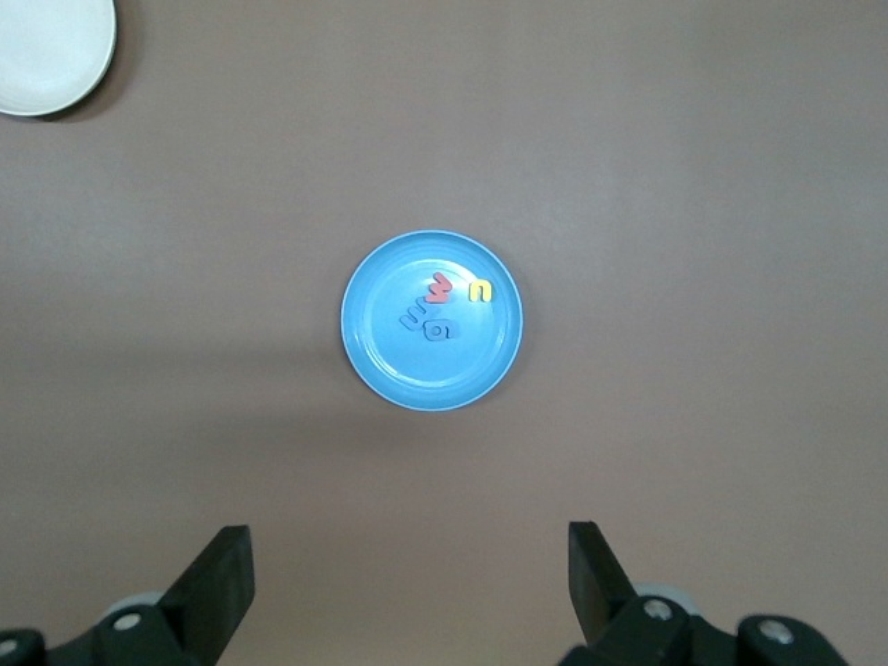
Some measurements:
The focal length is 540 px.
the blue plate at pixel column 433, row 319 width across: 0.197 m
